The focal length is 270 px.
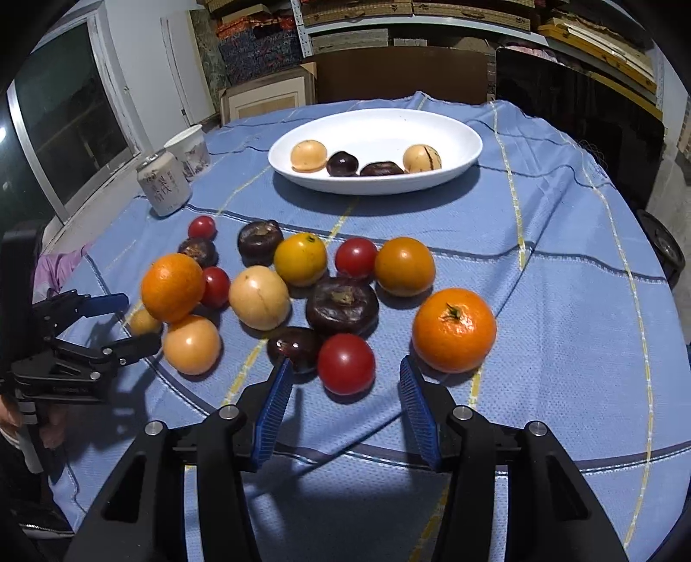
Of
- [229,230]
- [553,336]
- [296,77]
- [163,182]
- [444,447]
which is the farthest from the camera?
[296,77]

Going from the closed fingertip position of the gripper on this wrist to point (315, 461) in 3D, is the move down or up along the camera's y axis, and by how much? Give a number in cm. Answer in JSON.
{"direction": "down", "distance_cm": 4.3}

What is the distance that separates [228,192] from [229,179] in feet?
0.157

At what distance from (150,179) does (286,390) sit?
1.132ft

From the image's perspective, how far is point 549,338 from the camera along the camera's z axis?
13.3 centimetres

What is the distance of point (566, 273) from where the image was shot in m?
0.157

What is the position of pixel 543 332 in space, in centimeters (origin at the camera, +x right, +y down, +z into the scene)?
(12.7, 2.4, 13.6)

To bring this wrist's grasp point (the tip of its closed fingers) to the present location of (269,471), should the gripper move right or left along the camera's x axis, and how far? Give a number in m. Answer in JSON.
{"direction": "left", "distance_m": 0.041}

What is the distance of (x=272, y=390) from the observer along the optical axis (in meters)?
0.088

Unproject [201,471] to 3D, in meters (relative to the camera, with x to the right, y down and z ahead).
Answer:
(-0.036, 0.044, 0.047)

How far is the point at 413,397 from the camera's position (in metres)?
0.092

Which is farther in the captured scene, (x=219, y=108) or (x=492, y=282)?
(x=219, y=108)

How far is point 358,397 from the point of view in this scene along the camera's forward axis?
0.455 feet

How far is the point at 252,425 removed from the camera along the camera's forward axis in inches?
2.75

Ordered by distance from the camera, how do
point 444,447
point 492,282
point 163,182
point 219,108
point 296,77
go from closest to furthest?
point 444,447, point 492,282, point 163,182, point 296,77, point 219,108

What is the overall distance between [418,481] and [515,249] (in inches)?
6.55

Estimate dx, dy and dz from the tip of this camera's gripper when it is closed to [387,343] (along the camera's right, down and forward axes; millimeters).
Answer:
(23, -8, 27)

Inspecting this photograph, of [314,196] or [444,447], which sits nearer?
[444,447]

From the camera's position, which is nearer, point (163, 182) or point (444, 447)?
point (444, 447)

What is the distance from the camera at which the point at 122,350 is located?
0.129 meters

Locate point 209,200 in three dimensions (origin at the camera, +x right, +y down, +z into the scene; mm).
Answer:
(-185, -126, 307)

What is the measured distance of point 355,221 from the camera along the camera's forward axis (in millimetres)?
228

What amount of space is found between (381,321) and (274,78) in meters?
1.511

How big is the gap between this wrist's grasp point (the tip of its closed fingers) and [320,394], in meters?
0.029

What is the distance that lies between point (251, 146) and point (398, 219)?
0.355 meters

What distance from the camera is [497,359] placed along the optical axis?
5.35 inches

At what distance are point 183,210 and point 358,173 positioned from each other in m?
0.246
